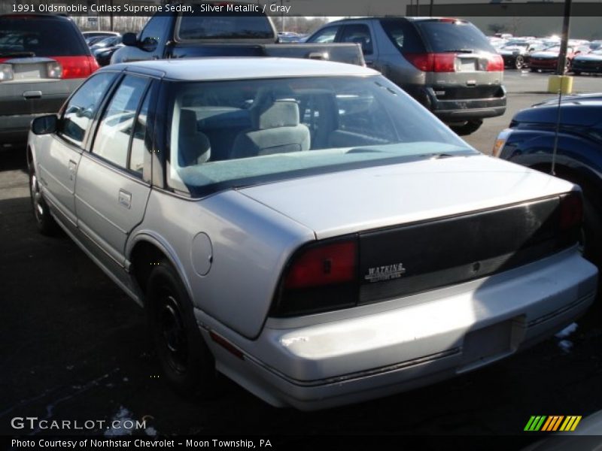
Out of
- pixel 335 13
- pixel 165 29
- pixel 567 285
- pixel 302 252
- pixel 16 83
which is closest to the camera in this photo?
pixel 302 252

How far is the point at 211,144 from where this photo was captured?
3.27 meters

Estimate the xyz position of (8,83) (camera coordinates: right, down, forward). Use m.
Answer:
(-3.42, -1.67, 7.60)

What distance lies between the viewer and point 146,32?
1022 cm

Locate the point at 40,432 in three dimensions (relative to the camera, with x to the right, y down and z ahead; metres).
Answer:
(-1.17, 0.93, 2.92)

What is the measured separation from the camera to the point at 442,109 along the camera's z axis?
940 centimetres

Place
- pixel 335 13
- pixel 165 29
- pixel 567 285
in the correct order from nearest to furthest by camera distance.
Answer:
pixel 567 285 → pixel 165 29 → pixel 335 13

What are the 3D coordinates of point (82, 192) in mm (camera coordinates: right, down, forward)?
(-1379, -206, 4090)

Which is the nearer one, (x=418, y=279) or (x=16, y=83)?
(x=418, y=279)

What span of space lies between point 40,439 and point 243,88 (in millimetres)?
1986

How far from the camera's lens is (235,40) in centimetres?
971

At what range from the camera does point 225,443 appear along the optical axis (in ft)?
9.29

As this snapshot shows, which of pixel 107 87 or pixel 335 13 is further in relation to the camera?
pixel 335 13

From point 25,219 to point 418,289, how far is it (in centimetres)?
473

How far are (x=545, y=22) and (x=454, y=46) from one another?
57.3 m

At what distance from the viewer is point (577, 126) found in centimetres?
433

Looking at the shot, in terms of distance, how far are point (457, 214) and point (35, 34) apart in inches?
276

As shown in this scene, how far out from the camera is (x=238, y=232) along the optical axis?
255 cm

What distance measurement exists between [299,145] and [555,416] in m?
1.83

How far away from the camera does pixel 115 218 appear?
3568mm

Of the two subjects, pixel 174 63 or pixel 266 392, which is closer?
pixel 266 392

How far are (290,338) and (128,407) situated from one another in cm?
117

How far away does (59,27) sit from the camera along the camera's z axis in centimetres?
816
